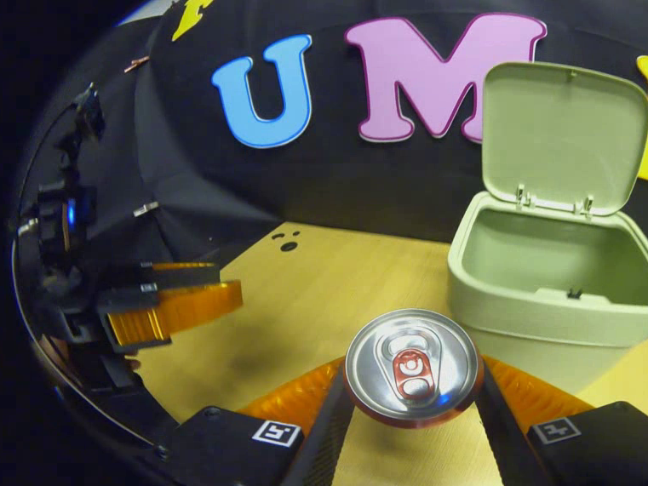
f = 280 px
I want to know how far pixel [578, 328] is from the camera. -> Roughly 11.1 cm.
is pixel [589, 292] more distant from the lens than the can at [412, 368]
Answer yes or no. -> Yes.
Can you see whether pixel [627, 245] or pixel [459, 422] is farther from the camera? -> Pixel [459, 422].
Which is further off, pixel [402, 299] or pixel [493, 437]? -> Pixel [402, 299].
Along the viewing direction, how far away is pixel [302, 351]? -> Roughly 46.7 cm.
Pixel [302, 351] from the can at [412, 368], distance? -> Roughly 40.4 cm.
